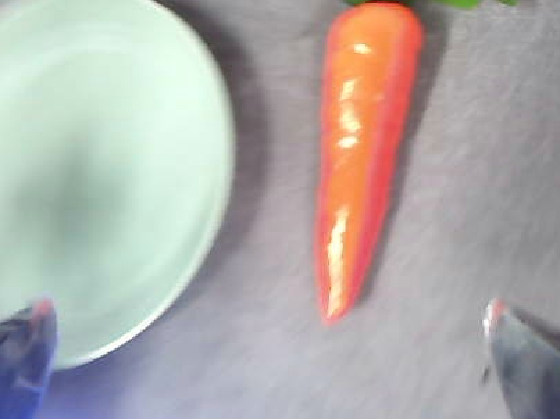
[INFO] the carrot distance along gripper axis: 15.7 cm.
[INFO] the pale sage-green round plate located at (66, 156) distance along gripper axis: 21.6 cm.
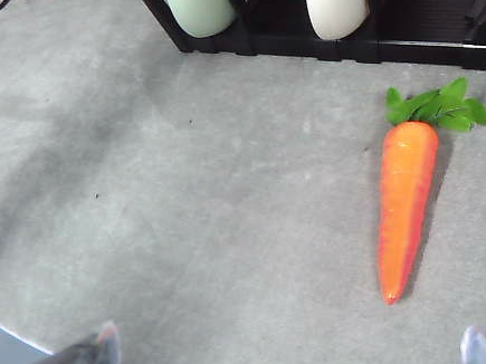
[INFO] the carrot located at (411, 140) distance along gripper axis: 26.3 cm.
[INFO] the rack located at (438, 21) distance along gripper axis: 37.2 cm.
